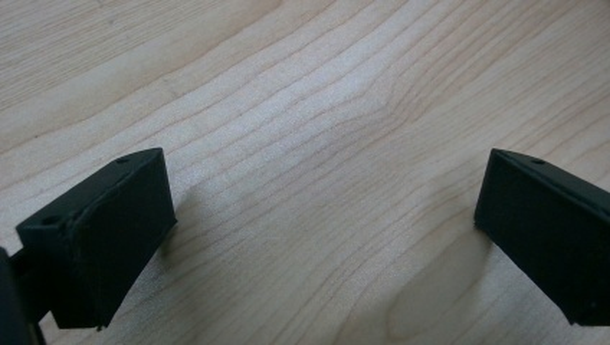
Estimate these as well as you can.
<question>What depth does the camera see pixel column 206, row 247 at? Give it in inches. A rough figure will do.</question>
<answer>4 inches</answer>
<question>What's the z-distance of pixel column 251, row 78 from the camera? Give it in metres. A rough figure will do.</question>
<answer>0.12 metres</answer>
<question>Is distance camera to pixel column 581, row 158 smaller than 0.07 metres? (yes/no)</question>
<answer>no</answer>
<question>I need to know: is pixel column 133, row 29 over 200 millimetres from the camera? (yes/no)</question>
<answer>no</answer>
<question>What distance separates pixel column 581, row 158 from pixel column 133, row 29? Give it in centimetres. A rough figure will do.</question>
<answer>18 centimetres</answer>
